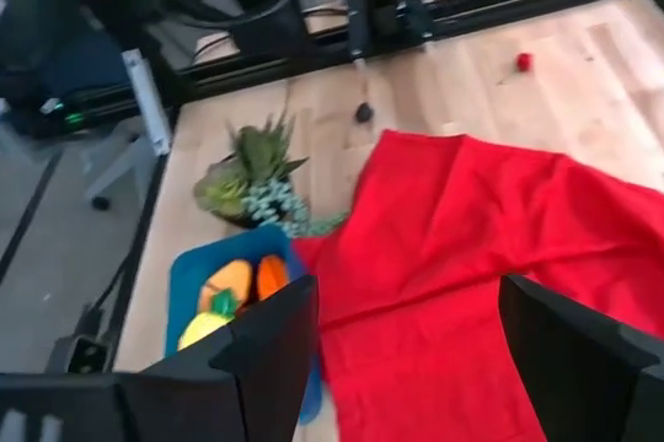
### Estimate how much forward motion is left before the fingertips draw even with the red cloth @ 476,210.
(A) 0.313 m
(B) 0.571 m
A

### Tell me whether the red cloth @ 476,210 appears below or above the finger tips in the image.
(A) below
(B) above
B

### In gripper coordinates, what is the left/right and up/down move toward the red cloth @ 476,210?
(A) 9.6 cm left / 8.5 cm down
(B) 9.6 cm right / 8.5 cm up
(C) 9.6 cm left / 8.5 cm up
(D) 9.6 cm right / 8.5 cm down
D

